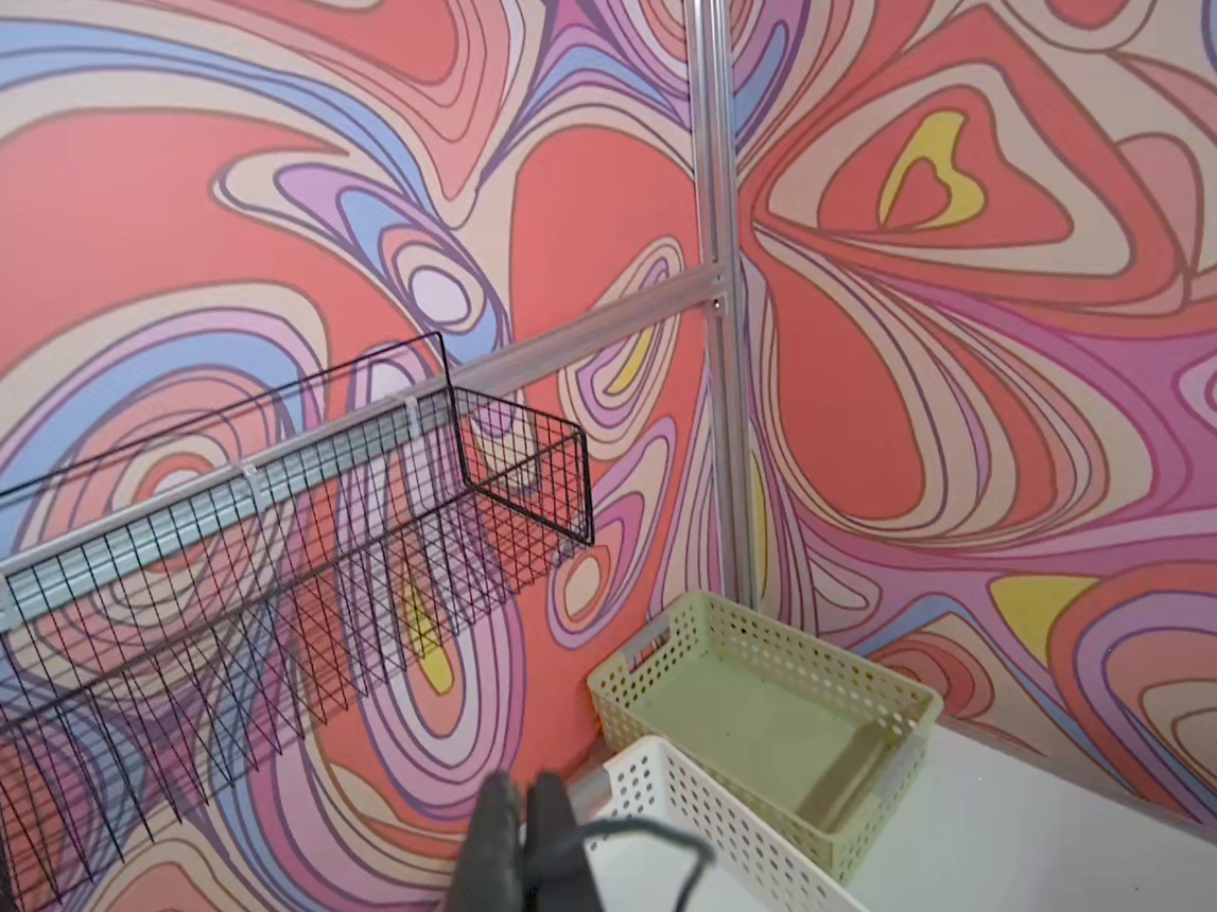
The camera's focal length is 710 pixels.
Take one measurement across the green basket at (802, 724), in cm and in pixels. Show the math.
Actual size: about 30.3 cm
Opposite edges: (632, 638), (901, 795)
Apparent size = sqrt((901 - 632)^2 + (795 - 638)^2) = 311 px
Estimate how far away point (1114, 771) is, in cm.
71.1
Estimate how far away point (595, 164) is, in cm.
71.7
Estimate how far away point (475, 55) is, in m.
0.613
